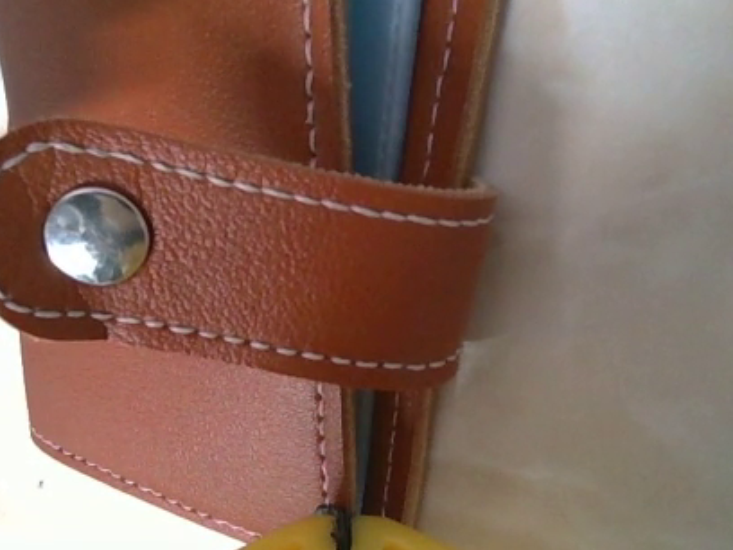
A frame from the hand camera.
1. From the viewpoint of someone looking back toward the camera, is the shiny metal snap on their right or left?
right
2. If the robot clears objects from right to left in the image, which does it pick first, the blue-grey plastic card @ [387, 11] or the shiny metal snap?
the blue-grey plastic card
